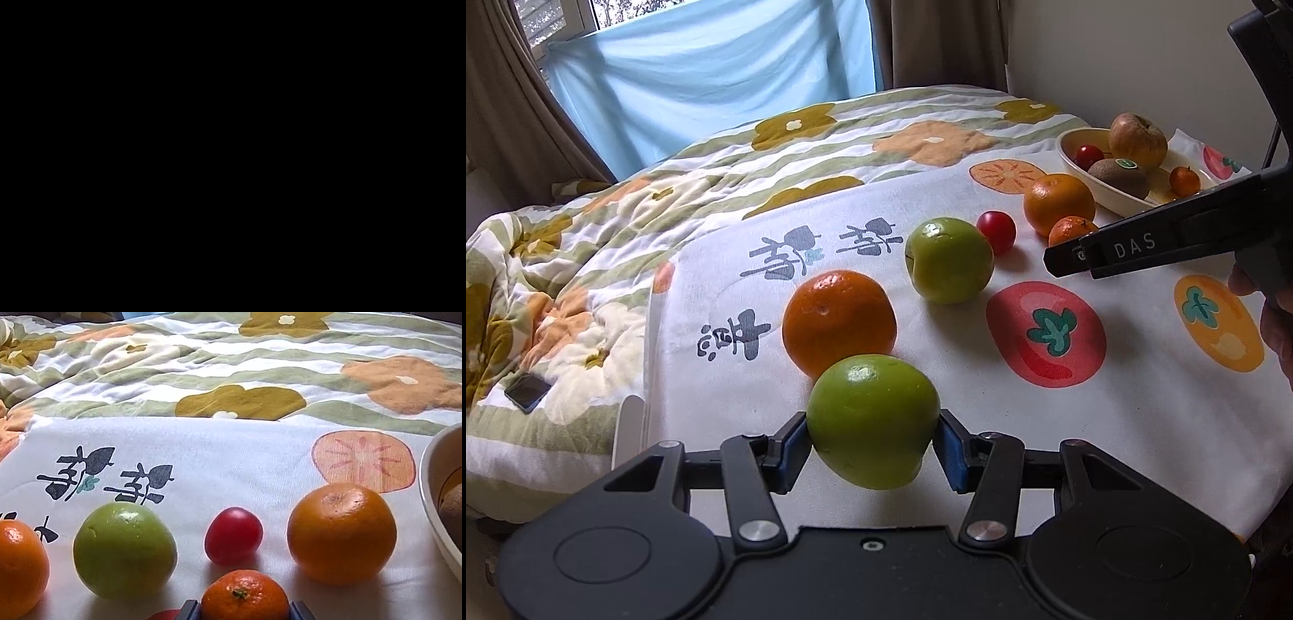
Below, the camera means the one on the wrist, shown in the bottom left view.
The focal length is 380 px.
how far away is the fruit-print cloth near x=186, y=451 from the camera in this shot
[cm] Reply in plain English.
About 30.5 cm.

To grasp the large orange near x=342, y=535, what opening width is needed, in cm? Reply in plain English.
It's about 5.8 cm across.

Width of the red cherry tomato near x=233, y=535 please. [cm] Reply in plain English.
Maybe 3.0 cm.

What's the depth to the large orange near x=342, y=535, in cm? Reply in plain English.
That's 18.2 cm.

